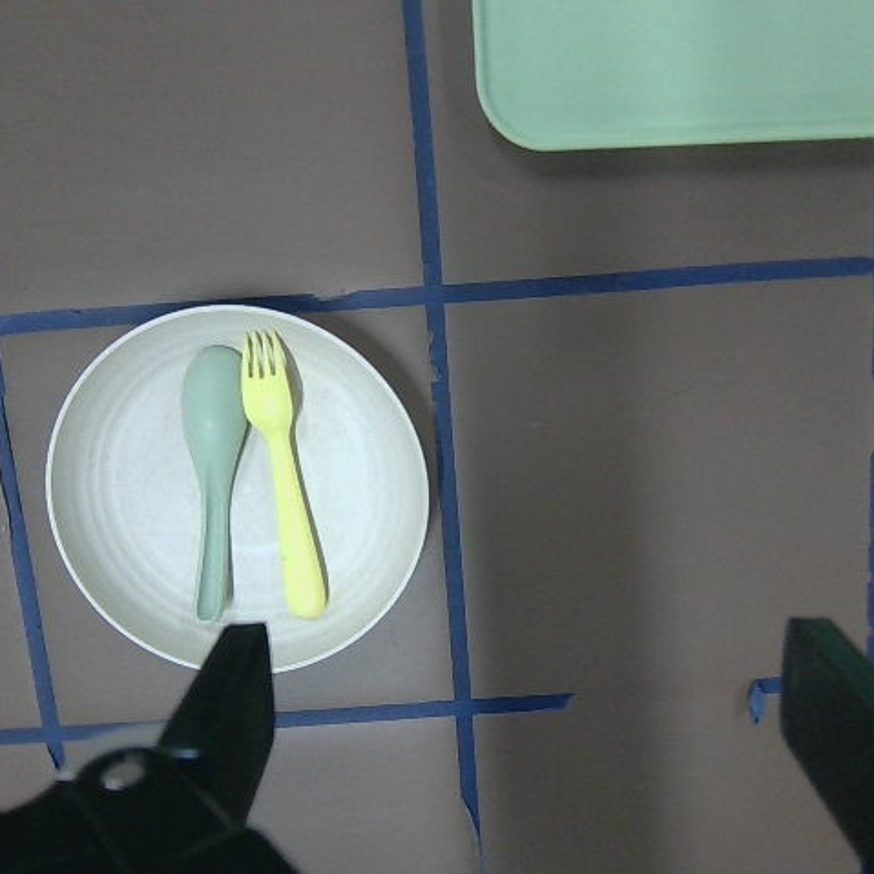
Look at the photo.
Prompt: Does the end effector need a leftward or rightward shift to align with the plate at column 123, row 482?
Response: I'd say left.

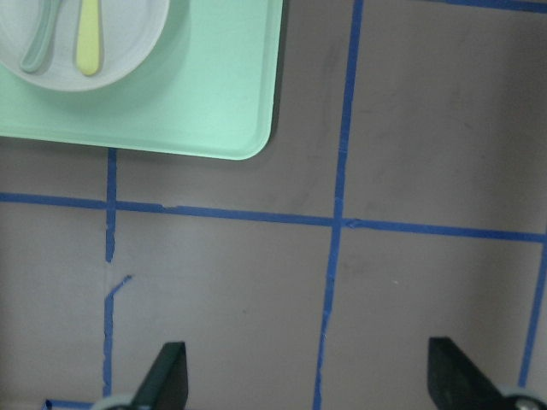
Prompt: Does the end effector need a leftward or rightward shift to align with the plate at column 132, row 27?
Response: I'd say left.

